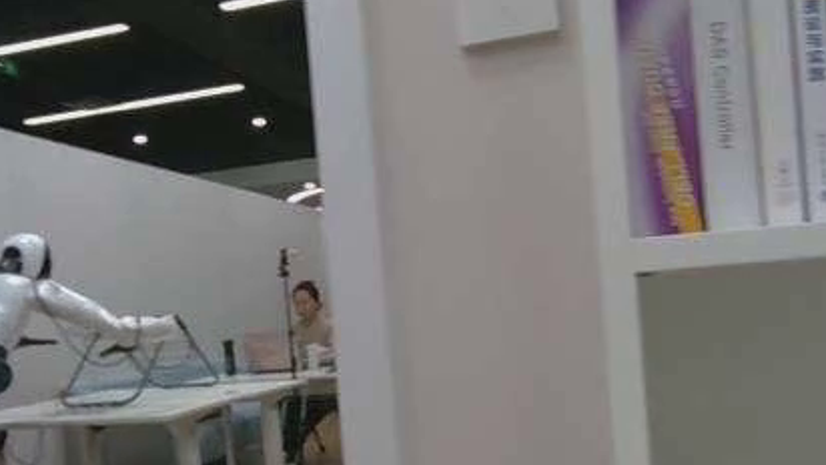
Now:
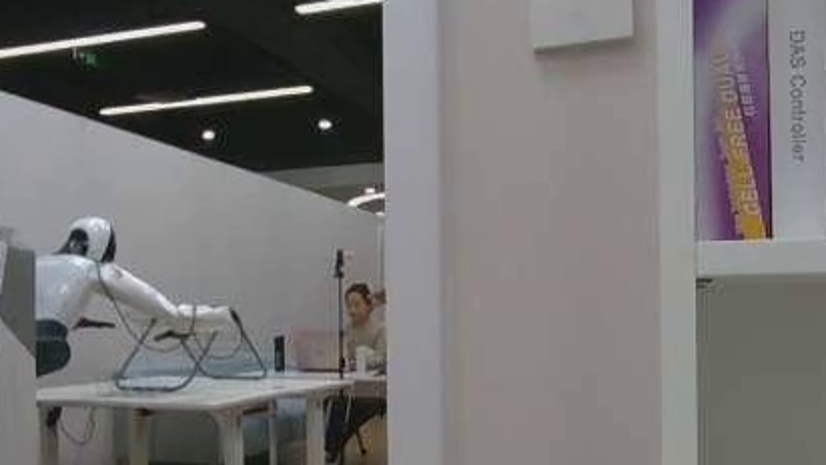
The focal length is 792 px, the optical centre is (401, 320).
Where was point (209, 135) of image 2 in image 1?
[140, 139]
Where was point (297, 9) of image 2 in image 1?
[221, 6]
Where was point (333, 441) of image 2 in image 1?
[291, 442]
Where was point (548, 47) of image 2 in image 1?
[476, 43]
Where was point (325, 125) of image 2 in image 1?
[260, 122]
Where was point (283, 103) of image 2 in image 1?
[215, 102]
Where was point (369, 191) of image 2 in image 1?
[309, 186]
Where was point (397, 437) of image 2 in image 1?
[353, 445]
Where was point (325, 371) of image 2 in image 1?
[277, 372]
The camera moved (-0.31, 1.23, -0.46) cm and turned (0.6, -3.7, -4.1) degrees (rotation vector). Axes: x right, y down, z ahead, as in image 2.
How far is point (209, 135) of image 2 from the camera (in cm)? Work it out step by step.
In image 1: (140, 139)
Lens distortion: small
Corrected for the turn = (140, 139) rotated by (-0.6, 3.7, 4.1) degrees = (209, 135)
Shift in x = 209 - 209 = 0 px, too small to triangulate
Estimated depth ≈ 681.6 cm
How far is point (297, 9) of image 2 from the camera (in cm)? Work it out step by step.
In image 1: (221, 6)
Lens distortion: small
Corrected for the turn = (221, 6) rotated by (-0.6, 3.7, 4.1) degrees = (297, 9)
Shift in x = 297 - 297 = 0 px, too small to triangulate
Estimated depth ≈ 600.5 cm
